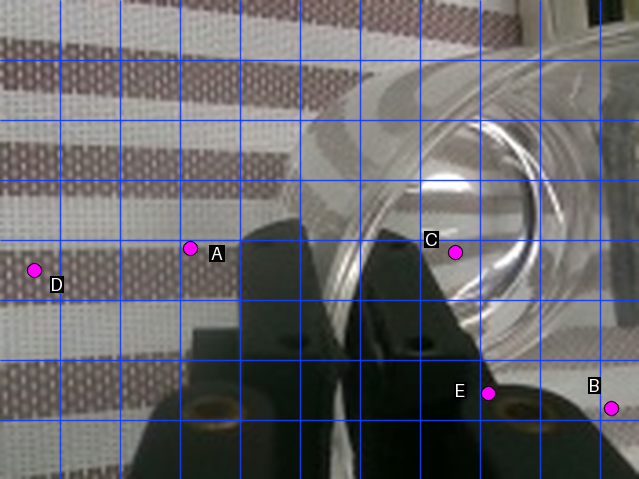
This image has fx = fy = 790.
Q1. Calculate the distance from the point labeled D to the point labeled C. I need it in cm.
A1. 10.1 centimetres

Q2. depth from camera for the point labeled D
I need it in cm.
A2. 15.6 centimetres

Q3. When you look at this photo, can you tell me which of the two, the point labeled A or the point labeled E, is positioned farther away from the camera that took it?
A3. The point labeled A

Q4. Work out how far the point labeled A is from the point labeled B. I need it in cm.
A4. 11.9 centimetres

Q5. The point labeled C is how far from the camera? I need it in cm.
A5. 19.9 centimetres

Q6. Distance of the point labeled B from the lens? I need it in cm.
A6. 21.3 centimetres

